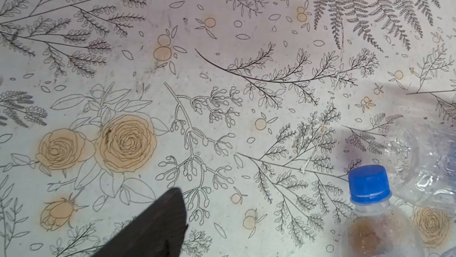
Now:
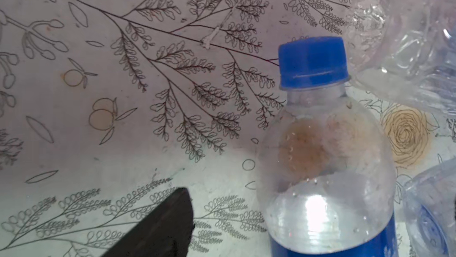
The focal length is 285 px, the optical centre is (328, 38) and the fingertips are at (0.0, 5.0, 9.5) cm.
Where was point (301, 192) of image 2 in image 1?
out of view
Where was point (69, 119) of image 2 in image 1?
[233, 223]
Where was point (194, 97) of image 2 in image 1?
[297, 205]
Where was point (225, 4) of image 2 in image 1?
[312, 144]
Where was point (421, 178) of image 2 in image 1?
[446, 256]
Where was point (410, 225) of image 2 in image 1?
out of view
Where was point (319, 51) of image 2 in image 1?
[373, 180]
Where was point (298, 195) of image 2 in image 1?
out of view
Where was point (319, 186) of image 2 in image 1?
out of view
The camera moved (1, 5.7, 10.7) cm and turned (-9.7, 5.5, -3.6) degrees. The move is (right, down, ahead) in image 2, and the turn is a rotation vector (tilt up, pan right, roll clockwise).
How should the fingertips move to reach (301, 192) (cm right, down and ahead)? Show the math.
Match in image 1: out of view, so can't triangulate
Depth by eye ≈ 10.4 cm
Right of the camera ≈ -1.0 cm
Down from the camera ≈ 5.3 cm
From the fingertips = (right, down, depth) − fingertips = (-1.0, 5.3, 10.4) − (0.0, 5.0, 9.5) = (-1.0, 0.3, 0.9) cm
Between the fingers? maybe
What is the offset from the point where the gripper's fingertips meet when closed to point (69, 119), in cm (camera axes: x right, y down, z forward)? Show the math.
Match in image 1: (233, 223)
Lens distortion: small
Corrected for the turn = (233, 223) rotated by (9.7, -5.5, 3.6) degrees = (202, 159)
Parallax in x = 202 − 69 = 133 px
Pixels from centre = 202 − 328 = -126 px
Depth = (focal length × move right − pixels from centre × move ahead) / parallax = (285 × 1 − (-126) × 10.7) / 133 = (285 − (-1348.2)) / 133 = 1633.2 / 133 = 12.3 cm
Right of the camera ≈ -11.2 cm
Down from the camera ≈ 3.3 cm
From the fingertips = (right, down, depth) − fingertips = (-11.2, 3.3, 12.3) − (0.0, 5.0, 9.5) = (-11.2, -1.7, 2.8) cm
Between the fingers? no
